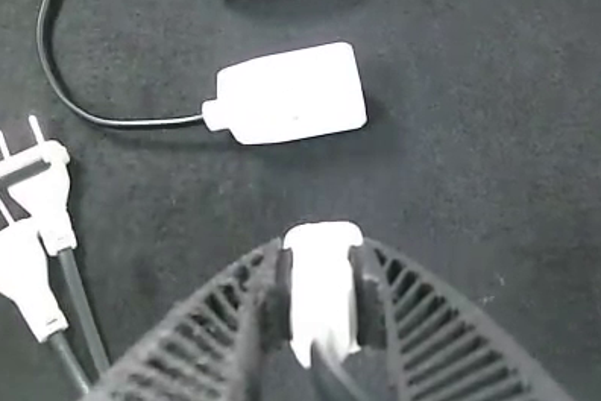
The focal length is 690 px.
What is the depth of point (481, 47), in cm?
26.0
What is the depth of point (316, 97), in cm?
23.1
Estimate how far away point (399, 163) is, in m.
0.243
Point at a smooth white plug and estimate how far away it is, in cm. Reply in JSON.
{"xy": [301, 94], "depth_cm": 23.1}
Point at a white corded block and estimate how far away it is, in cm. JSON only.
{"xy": [320, 284], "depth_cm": 12.2}
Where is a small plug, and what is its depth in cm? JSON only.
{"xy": [6, 262], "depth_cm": 22.4}
